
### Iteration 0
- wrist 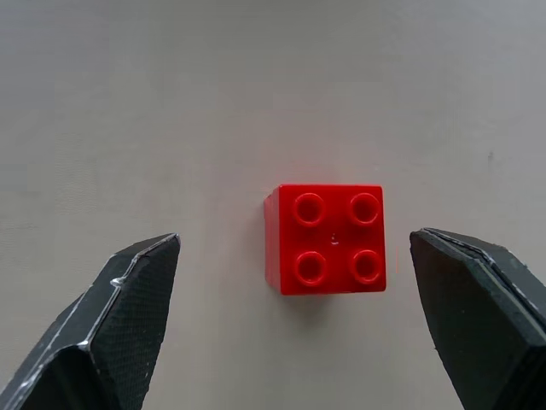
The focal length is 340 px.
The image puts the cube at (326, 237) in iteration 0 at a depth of 4 in.

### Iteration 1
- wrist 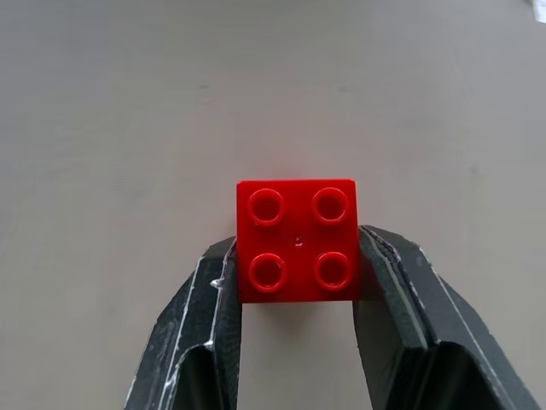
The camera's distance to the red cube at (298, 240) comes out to 3 in.

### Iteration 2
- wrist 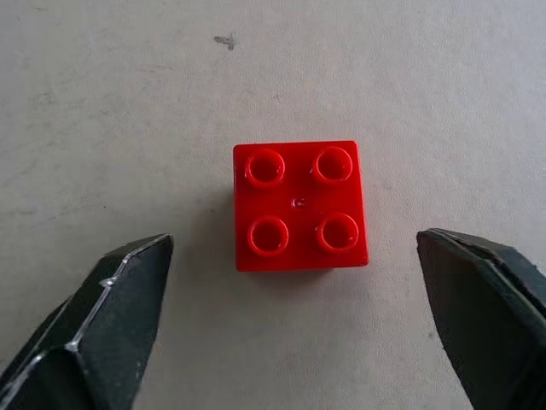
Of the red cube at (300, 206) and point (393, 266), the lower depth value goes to the red cube at (300, 206).

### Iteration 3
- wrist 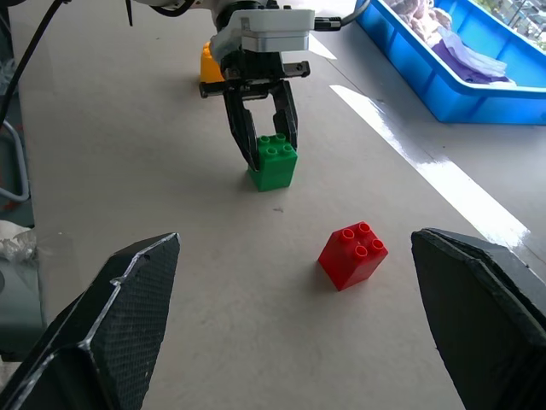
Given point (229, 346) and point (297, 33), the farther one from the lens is point (297, 33).
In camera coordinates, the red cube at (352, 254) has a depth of 9 in.
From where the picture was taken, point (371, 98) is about 18 in away.
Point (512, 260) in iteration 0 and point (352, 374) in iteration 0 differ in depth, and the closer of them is point (512, 260) in iteration 0.
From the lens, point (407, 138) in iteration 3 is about 16 in away.
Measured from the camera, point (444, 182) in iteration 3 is 14 in away.
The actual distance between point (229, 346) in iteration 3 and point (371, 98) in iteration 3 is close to 15 in.
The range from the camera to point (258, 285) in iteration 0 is 5 in.
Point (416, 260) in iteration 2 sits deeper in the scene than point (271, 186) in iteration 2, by 1 in.
